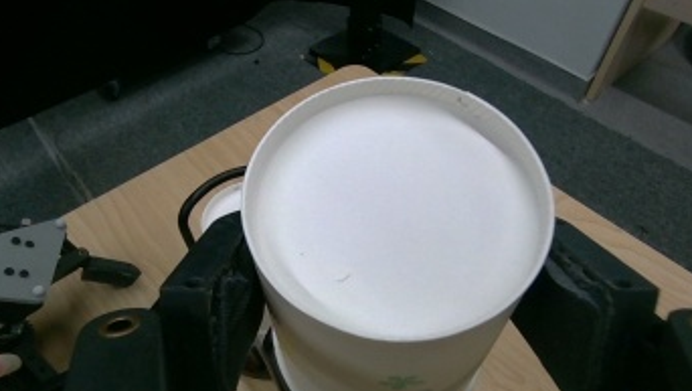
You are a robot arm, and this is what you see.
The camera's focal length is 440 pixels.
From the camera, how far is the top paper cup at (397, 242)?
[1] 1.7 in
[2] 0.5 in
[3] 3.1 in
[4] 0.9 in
3
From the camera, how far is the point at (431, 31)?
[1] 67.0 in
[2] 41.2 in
1
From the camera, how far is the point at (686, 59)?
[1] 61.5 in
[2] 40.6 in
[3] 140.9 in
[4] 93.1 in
1
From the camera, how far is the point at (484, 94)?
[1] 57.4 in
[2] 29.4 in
1
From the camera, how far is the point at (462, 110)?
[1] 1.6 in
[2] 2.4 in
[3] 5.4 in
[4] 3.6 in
4
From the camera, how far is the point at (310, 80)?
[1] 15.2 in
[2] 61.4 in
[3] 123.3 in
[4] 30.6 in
2
